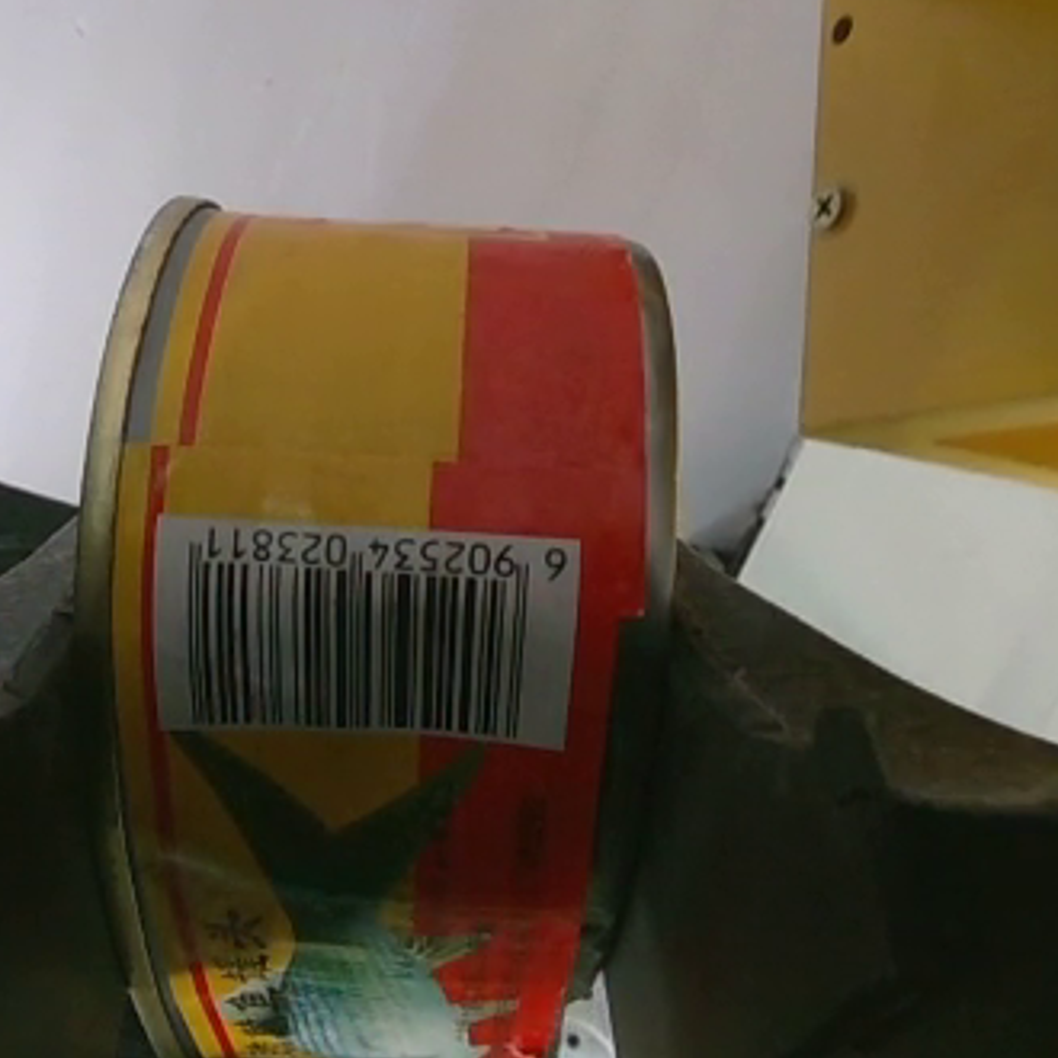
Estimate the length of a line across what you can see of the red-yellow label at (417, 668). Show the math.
Physical size ≈ 3.7 cm
Endpoints: (114, 649), (610, 681)
Apparent size = √((610 - 114)² + (681 - 649)²) = 497 px
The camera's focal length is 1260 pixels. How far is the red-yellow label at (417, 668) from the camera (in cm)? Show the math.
Depth = focal length · physical size / apparent size = 1260 · 3.7 / 497 = 9.4 cm
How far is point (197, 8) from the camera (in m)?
0.619
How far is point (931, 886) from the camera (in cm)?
5.1
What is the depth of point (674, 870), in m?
0.090
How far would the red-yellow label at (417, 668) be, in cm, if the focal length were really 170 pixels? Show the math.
Depth = focal length · physical size / apparent size = 170 · 3.7 / 497 = 1.3 cm
